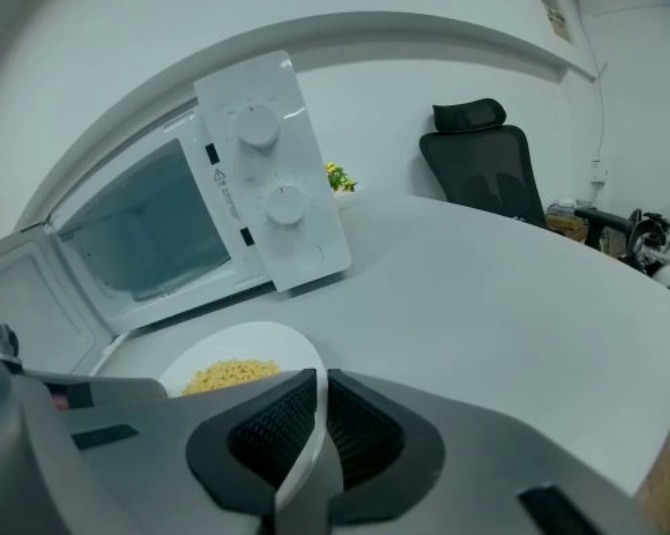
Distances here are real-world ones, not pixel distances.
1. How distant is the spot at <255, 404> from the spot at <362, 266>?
21.6 centimetres.
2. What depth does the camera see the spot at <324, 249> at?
21.8 centimetres.
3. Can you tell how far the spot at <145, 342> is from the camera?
23.2 centimetres.
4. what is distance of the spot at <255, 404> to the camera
6.7 centimetres.
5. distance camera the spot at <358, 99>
72.3 centimetres.
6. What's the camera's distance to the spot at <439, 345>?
13.7 centimetres.
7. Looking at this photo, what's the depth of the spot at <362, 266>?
26.6 centimetres.
